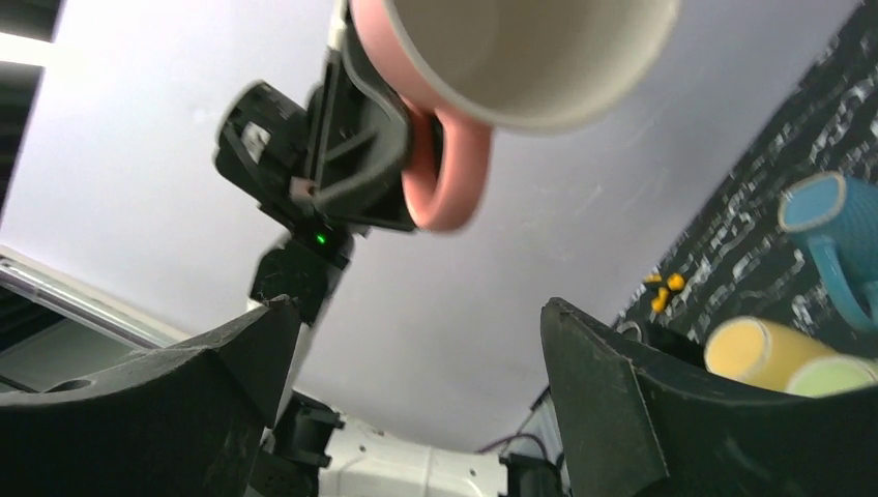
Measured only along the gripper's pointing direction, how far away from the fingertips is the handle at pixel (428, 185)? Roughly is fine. Only counting the approach direction, the handle at pixel (428, 185) is forward of the fingertip plane by 0.03 meters.
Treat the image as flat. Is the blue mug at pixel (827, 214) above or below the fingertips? In the image, the blue mug at pixel (827, 214) is above the fingertips.
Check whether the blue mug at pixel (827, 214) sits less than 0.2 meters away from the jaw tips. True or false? False
